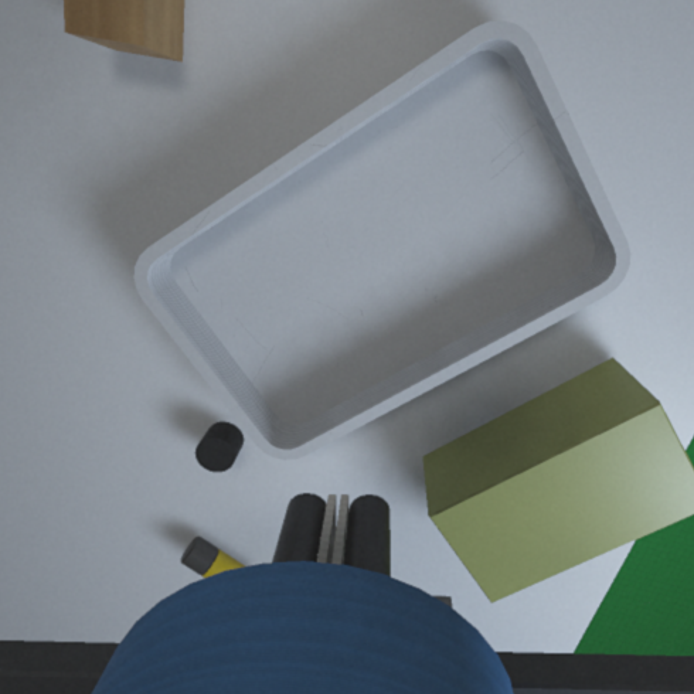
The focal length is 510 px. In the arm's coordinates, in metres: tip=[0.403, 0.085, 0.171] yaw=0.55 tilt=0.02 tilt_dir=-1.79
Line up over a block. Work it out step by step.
Block: at (561, 480)
Going straight down, the gripper lands at: (363, 351)
Gap right in the image ≈ 0.080 m
Gap up in the image ≈ -0.036 m
Image right, in the arm's axes = (cos(yaw), sin(yaw)) = (cos(0.55), sin(0.55)) = (0.853, 0.523)
Image up, in the arm's axes = (-sin(yaw), cos(yaw)) = (-0.523, 0.853)
Move = gap right × image right + gap up × image up = 0.080 × (0.853, 0.523) + (-0.036) × (-0.523, 0.853) = (0.087, 0.011) m
Target = tip + move = (0.403, 0.085) + (0.087, 0.011) = (0.490, 0.096) m
Distance to move = √(0.087² + 0.011²) = 0.088 m
Lined up already (within 0.02 m)? 0.088 ≥ 0.02, so no
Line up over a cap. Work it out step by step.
Cap: at (220, 446)
Going straight down, the gripper lands at: (363, 351)
Gap right in the image ≈ -0.064 m
Gap up in the image ≈ -0.044 m
Image right, in the arm's axes = (cos(yaw), sin(yaw)) = (cos(0.55), sin(0.55)) = (0.853, 0.523)
Image up, in the arm's axes = (-sin(yaw), cos(yaw)) = (-0.523, 0.853)
Move = gap right × image right + gap up × image up = -0.064 × (0.853, 0.523) + (-0.044) × (-0.523, 0.853) = (-0.032, -0.071) m
Target = tip + move = (0.403, 0.085) + (-0.032, -0.071) = (0.371, 0.014) m
Distance to move = √((-0.032)² + (-0.071)²) = 0.078 m
Lined up already (within 0.02 m)? 0.078 ≥ 0.02, so no
